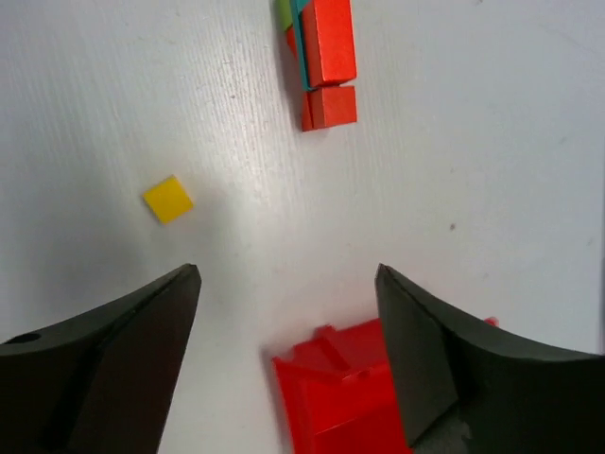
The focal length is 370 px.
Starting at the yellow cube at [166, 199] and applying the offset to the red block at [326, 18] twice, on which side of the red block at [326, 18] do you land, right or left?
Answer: right
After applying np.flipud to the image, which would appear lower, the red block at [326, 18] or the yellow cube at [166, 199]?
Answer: the red block
